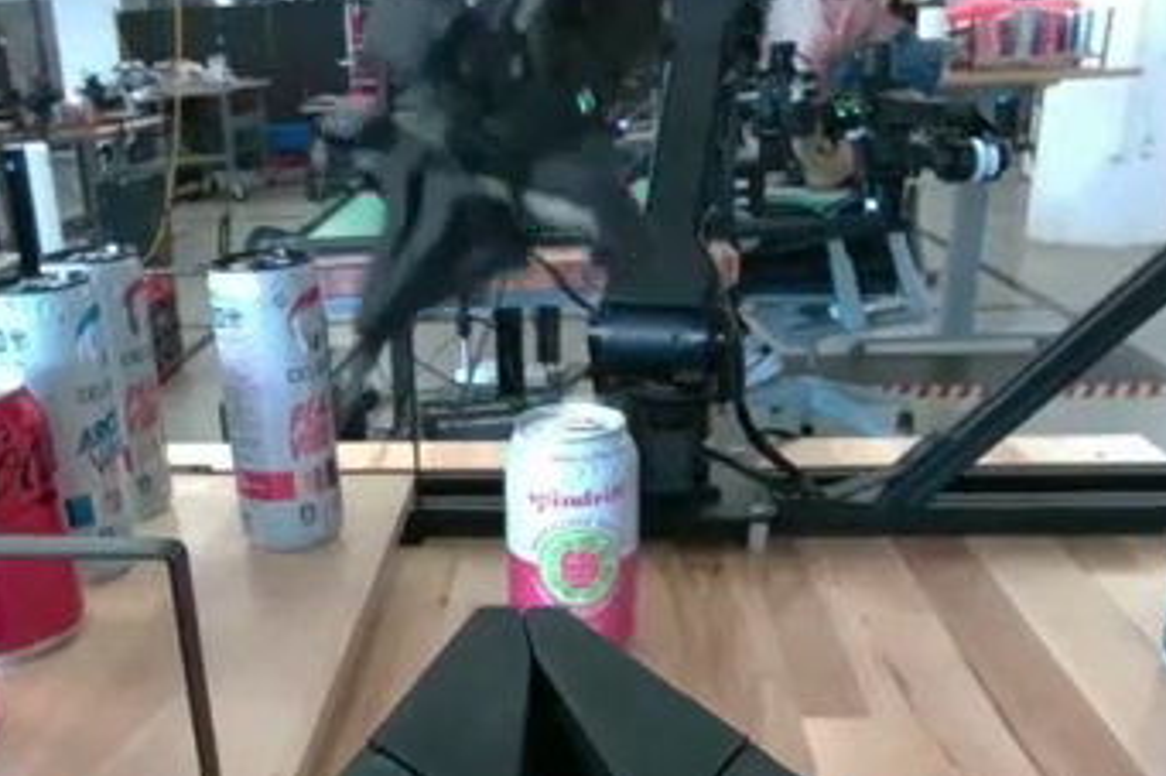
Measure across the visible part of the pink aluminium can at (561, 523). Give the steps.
Physical span ≈ 6.3 cm
Edge pixels: (507, 523), (637, 523)
Apparent span = 637 - 507 = 130 px
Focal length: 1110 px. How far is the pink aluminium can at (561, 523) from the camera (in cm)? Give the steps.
Distance = focal length × physical span / apparent span = 1110 × 6.3 / 130 = 53.8 cm
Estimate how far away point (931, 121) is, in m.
1.566
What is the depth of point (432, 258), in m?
0.474
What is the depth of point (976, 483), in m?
0.714
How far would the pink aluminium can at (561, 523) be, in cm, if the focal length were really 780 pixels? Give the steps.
Distance = focal length × physical span / apparent span = 780 × 6.3 / 130 = 37.8 cm
